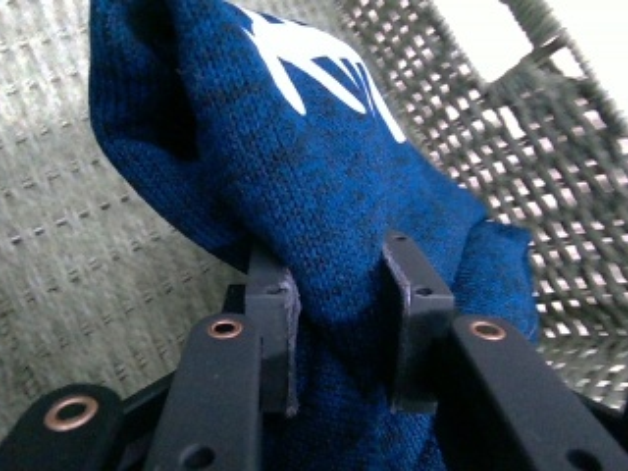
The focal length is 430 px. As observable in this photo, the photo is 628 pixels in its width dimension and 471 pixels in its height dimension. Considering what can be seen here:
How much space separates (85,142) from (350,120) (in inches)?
6.56

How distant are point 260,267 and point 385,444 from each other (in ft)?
0.15

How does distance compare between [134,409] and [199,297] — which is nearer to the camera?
[134,409]

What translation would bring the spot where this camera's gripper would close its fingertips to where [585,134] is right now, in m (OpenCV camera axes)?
(0.116, -0.052, 0.079)

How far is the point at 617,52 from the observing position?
37.9cm

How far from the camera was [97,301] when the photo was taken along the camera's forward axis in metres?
0.20

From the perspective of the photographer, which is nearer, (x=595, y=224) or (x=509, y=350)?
(x=509, y=350)

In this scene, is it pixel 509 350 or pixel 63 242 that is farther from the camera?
pixel 63 242

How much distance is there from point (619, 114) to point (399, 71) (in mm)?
127

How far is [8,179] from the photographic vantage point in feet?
0.66

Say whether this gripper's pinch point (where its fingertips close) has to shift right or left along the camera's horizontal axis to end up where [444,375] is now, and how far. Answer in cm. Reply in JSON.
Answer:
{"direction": "right", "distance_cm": 1.8}

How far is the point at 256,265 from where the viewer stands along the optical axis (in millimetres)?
86

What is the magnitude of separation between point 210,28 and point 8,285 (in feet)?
0.57

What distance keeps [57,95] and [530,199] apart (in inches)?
10.10

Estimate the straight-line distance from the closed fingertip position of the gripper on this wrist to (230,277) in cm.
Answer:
11.9

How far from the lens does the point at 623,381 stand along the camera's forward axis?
0.621ft

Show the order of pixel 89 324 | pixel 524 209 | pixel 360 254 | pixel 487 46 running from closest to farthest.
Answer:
pixel 360 254
pixel 89 324
pixel 524 209
pixel 487 46

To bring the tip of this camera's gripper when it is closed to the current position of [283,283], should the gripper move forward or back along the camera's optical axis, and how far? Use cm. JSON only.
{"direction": "back", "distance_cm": 3.3}

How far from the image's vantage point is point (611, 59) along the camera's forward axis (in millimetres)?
374

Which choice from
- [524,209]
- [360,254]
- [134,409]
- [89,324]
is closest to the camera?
[134,409]

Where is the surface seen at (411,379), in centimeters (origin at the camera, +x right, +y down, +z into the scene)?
(1.8, 2.7, 8.1)

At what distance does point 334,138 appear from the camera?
0.10 m

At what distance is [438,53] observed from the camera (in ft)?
0.79

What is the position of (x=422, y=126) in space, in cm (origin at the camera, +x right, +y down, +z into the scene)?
(6.8, -6.8, 27.0)

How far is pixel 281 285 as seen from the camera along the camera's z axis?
8.0 cm

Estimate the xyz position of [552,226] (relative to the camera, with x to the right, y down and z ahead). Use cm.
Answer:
(12.4, -0.5, 22.7)

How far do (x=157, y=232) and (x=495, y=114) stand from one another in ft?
0.61
